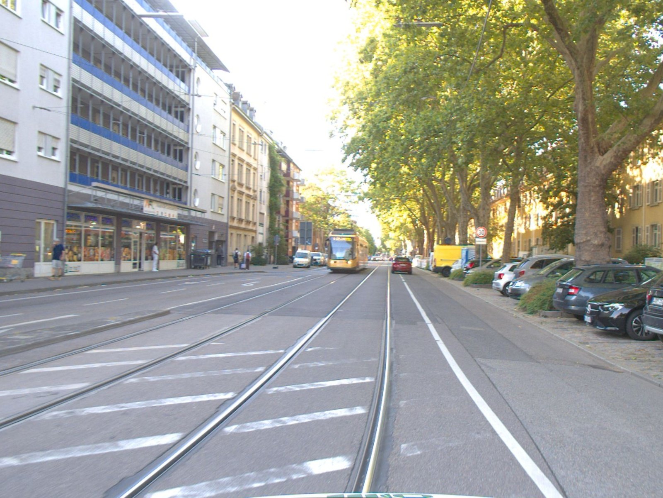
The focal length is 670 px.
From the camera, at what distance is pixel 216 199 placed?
2298 inches

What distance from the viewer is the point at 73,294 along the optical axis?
2459 cm

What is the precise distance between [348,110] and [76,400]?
50620 mm

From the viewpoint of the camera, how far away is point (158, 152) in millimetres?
49468

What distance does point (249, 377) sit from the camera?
8358mm

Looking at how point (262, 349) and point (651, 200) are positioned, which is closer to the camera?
point (262, 349)

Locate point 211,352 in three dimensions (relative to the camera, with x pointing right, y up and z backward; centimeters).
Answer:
(-185, -151, -1034)

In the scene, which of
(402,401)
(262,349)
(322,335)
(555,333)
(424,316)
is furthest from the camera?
(424,316)

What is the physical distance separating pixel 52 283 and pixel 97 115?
557 inches

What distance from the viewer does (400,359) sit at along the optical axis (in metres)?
10.0

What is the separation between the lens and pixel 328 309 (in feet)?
61.1

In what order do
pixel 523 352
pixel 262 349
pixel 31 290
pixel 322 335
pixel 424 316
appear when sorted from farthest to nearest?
pixel 31 290 > pixel 424 316 > pixel 322 335 > pixel 523 352 > pixel 262 349

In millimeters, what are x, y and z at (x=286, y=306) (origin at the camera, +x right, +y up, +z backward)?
(-1315, -1595, -19719)

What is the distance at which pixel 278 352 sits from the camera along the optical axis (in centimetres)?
1056

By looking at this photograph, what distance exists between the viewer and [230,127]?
63297mm

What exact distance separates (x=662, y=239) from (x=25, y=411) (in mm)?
44736

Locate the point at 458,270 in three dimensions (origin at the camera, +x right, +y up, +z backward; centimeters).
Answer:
(881, -142, -4606)

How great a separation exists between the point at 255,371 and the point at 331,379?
1073 millimetres

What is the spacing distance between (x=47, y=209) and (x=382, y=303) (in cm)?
1667

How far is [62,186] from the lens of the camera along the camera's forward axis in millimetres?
31061

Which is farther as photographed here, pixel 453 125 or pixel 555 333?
pixel 453 125

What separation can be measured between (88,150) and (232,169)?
3039 centimetres

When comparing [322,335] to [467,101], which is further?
[467,101]
